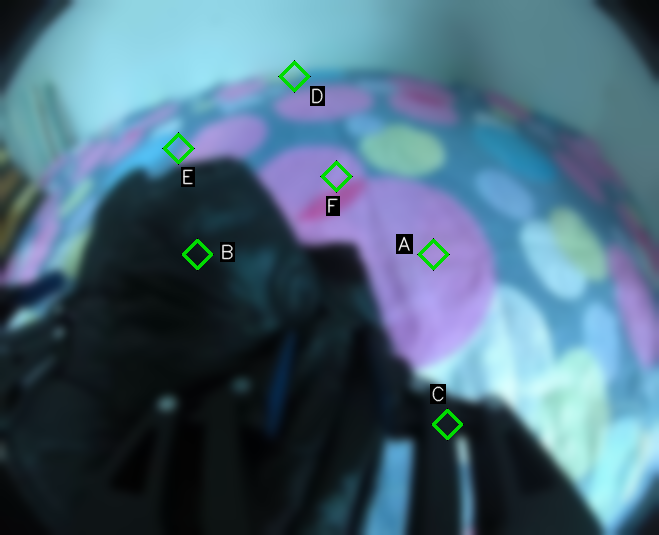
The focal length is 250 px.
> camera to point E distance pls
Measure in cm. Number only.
29.1
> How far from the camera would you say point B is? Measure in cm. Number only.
9.8
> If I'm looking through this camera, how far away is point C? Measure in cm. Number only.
5.6
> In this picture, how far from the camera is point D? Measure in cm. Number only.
42.2
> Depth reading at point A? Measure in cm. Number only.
17.9
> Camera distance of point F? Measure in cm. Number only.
23.1
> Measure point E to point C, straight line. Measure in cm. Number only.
42.1
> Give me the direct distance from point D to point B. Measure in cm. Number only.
53.8
